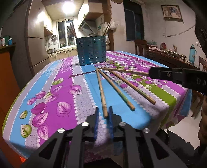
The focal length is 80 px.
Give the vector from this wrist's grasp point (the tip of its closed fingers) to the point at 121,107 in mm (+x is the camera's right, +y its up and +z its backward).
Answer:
(34, -1, -7)

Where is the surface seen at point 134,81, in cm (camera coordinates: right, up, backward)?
(9.1, 2.0, -21.8)

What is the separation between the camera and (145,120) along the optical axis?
0.356ft

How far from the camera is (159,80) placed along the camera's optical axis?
218mm

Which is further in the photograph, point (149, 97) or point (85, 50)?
point (85, 50)

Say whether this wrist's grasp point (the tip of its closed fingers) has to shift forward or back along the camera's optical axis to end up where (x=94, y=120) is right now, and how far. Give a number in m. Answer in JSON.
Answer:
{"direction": "back", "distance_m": 0.041}

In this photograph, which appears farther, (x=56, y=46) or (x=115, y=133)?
(x=56, y=46)

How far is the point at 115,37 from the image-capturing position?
4.675 feet

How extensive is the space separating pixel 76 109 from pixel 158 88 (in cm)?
20.9

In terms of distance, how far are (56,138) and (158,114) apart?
15.6 centimetres

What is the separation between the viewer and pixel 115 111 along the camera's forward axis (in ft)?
0.438

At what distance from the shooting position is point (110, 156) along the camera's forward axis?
0.074 m

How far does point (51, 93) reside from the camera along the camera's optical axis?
0.625ft

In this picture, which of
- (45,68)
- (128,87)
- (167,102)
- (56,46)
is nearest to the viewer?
(167,102)

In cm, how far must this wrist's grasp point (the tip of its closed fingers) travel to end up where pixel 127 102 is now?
5.0

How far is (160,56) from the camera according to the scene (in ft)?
2.680

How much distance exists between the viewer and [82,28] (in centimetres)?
231.2

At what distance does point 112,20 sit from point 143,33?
3.980 ft

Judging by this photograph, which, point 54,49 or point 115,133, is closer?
point 115,133

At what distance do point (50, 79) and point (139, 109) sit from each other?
316mm

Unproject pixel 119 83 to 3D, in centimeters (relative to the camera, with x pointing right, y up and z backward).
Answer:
(4.4, 1.3, -21.2)

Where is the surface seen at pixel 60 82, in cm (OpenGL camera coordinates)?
(-14.3, 1.9, -24.1)

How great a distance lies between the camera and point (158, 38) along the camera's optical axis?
4.968ft

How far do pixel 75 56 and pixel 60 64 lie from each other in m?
0.224

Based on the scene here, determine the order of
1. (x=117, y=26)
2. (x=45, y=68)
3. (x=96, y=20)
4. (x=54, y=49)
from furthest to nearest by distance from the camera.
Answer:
(x=54, y=49) > (x=96, y=20) > (x=117, y=26) > (x=45, y=68)

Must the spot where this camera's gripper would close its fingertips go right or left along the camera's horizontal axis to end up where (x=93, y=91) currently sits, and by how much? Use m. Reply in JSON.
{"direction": "left", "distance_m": 0.022}

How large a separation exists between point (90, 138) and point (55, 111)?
11.1 cm
